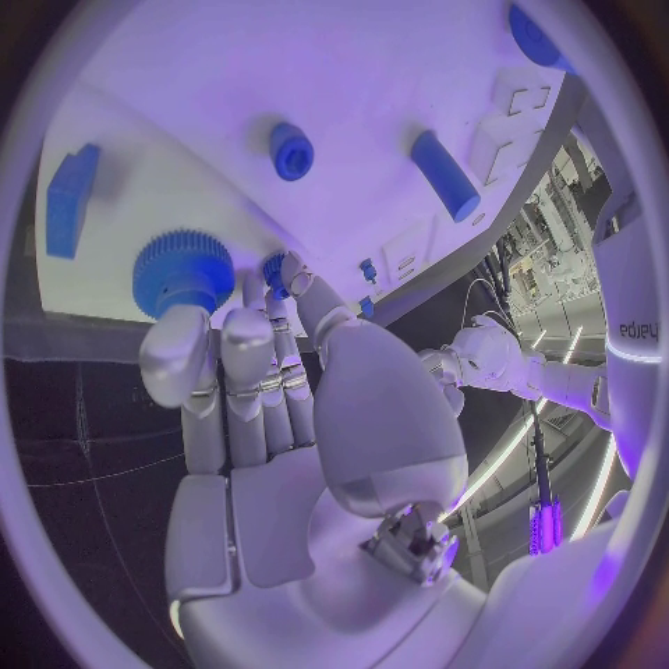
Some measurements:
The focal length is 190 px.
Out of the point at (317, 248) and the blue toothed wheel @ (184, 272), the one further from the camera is the point at (317, 248).
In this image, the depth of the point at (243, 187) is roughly 6.2 centimetres.
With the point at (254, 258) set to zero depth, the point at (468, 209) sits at -5.0 centimetres.
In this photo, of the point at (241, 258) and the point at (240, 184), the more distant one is the point at (241, 258).
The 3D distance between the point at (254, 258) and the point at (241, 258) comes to 0.9 centimetres.
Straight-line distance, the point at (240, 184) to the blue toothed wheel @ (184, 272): 4.6 centimetres.
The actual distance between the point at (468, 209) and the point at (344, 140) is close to 6.2 centimetres.
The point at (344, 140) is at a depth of 6.1 centimetres.
